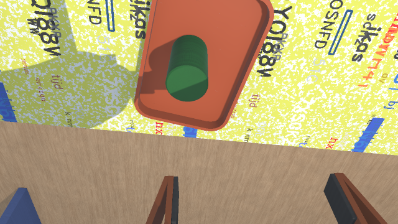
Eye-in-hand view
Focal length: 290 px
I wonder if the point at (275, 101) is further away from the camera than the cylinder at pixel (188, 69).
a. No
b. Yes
b. Yes
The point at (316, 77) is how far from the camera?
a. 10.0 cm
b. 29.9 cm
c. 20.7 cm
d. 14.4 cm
b. 29.9 cm
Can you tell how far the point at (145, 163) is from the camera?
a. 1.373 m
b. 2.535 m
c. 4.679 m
a. 1.373 m
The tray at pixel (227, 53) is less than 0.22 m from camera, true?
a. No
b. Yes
a. No
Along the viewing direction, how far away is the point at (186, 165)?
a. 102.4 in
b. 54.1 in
b. 54.1 in
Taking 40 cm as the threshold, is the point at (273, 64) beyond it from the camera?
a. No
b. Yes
a. No
